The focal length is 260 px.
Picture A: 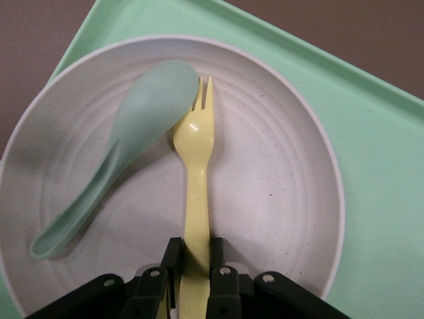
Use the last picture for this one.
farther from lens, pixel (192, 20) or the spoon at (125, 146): Pixel (192, 20)
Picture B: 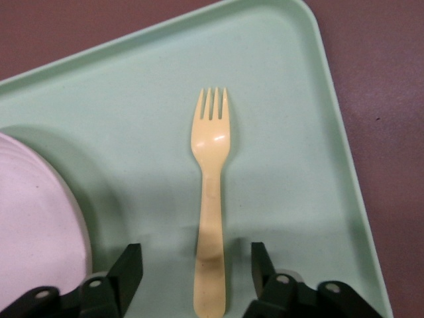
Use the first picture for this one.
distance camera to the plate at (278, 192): 154 millimeters
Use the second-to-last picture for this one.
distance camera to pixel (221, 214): 153 millimeters
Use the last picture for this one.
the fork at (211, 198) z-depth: 169 millimeters
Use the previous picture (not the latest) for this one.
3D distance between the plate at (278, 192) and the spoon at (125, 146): 94 millimeters
